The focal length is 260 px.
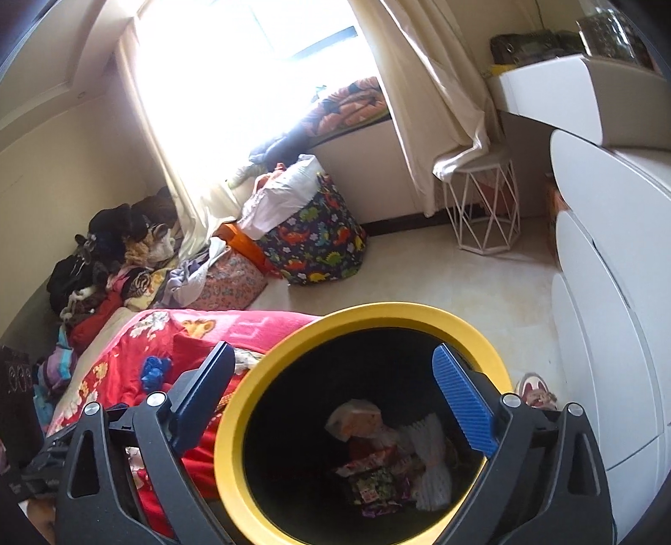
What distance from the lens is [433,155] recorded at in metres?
1.00

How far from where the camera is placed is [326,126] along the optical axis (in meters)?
1.24

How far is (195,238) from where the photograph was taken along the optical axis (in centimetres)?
161.9

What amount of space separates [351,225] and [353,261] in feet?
0.61

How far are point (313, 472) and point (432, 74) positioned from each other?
3.871 ft

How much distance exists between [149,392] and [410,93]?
1.27m

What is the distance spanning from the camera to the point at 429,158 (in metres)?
1.01

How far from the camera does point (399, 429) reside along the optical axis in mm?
330

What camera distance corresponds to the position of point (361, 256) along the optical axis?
138.1 centimetres

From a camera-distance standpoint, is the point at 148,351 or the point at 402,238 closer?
the point at 148,351

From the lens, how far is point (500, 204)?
3.280 feet

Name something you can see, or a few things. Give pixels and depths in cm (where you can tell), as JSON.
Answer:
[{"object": "crumpled white tissue", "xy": [433, 467], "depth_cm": 25.4}, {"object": "dinosaur-print hamper", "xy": [312, 240], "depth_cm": 119.9}, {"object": "curtain", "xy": [424, 82], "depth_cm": 80.7}, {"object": "shoe", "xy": [534, 388], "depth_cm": 43.8}, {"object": "white wire stool", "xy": [483, 205]}, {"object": "bin", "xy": [228, 441], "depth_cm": 19.9}]

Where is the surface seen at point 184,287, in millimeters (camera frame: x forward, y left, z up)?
(1287, 855, -80)

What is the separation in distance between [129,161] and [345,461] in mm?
3081

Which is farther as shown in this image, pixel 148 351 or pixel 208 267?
pixel 208 267

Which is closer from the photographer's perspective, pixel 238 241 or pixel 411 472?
pixel 411 472

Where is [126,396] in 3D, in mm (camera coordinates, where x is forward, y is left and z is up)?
(327, 397, -235)

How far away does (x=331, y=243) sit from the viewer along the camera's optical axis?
1237 mm
